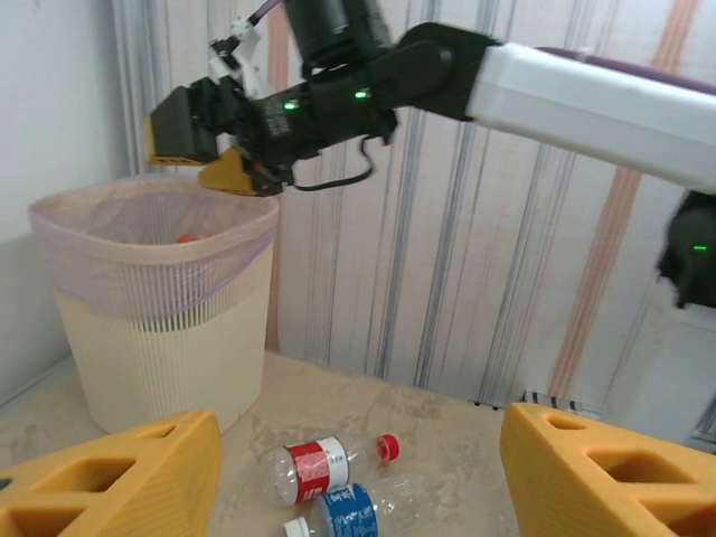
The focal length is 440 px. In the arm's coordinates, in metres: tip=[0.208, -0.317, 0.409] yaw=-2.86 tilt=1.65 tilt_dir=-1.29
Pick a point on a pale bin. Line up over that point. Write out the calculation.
Pale bin: at (157, 337)
Where the gripper would land: below the picture
Gap right in the picture ≈ -0.198 m
Gap up in the picture ≈ 0.329 m
Picture right, in the arm's axes = (cos(yaw), sin(yaw)) = (cos(-2.86), sin(-2.86)) = (-0.961, -0.278)
Picture up, in the arm's axes = (-sin(yaw), cos(yaw)) = (0.278, -0.961)
Move = gap right * picture right + gap up * picture up = -0.198 * (-0.961, -0.278) + 0.329 * (0.278, -0.961) = (0.282, -0.261) m
New position = tip + move = (0.208, -0.317) + (0.282, -0.261) = (0.490, -0.578) m
Distance to move = sqrt(0.282^2 + (-0.261)^2) = 0.384 m
Already lined up (within 0.02 m)? 0.384 >= 0.02, so no
